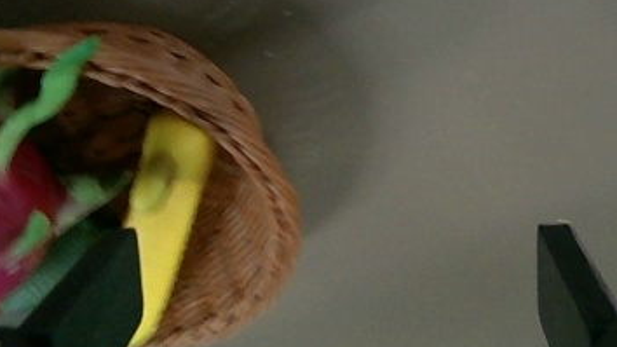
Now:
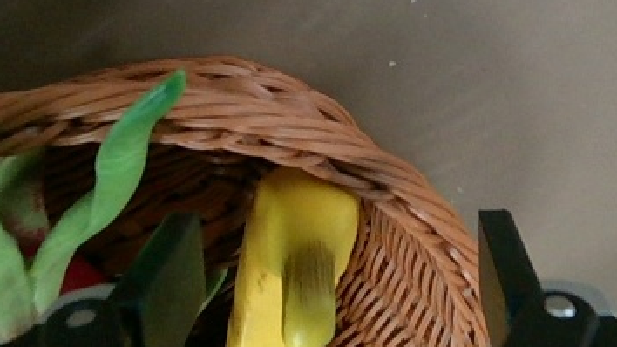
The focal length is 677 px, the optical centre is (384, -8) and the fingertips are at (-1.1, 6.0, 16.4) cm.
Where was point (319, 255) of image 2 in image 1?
[166, 161]
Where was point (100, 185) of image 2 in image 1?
[43, 95]
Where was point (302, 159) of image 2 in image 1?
[175, 104]
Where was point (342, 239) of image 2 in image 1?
[188, 156]
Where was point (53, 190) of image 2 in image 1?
[21, 95]
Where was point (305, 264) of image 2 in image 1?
[154, 164]
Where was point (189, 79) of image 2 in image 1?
[111, 41]
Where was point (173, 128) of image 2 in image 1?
[96, 68]
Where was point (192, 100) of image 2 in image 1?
[113, 54]
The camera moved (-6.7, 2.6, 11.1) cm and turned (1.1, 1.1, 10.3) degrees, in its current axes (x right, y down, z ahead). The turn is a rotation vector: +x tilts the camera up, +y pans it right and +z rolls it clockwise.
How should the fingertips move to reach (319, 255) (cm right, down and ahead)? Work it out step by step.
In image 1: (166, 161)
Lens distortion: small
Without the rotation = (166, 161) rotated by (-1.1, -1.1, -10.3) degrees = (186, 214)
Parallax in x = 186 - 319 = -133 px
Pixels from centre = 186 - 384 = -198 px
Depth = (focal length * move right - pixels from centre * move ahead) / parallax = (677 * (-6.7) - (-198) * 11.1) / (-133) = (-4535.9 - (-2197.8)) / (-133) = -2338.1 / (-133) = 17.6 cm
Right of the camera = (x - centre x) * depth / focal length = (319 - 384) * 17.6 / 677 = -1.7 cm
Down from the camera = (y - centre y) * depth / focal length = (255 - (-8)) * 17.6 / 677 = 6.8 cm
Offset = (right, down, depth) - fingertips = (-1.7, 6.8, 17.6) - (-1.1, 6.0, 16.4) = (-0.6, 0.8, 1.2) cm
Between the fingers? maybe
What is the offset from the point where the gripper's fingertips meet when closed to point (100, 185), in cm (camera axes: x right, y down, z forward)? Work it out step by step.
In image 1: (43, 95)
Lens distortion: small
Without the rotation = (43, 95) rotated by (-1.1, -1.1, -10.3) degrees = (51, 171)
Parallax in x = 51 - 100 = -49 px
Pixels from centre = 51 - 384 = -333 px
Depth = (focal length * move right - pixels from centre * move ahead) / parallax = (677 * (-6.7) - (-333) * 11.1) / (-49) = (-4535.9 - (-3696.3)) / (-49) = -839.6 / (-49) = 17.1 cm
Right of the camera = (x - centre x) * depth / focal length = (100 - 384) * 17.1 / 677 = -7.2 cm
Down from the camera = (y - centre y) * depth / focal length = (185 - (-8)) * 17.1 / 677 = 4.9 cm
Offset = (right, down, depth) - fingertips = (-7.2, 4.9, 17.1) - (-1.1, 6.0, 16.4) = (-6.1, -1.1, 0.7) cm
Between the fingers? no
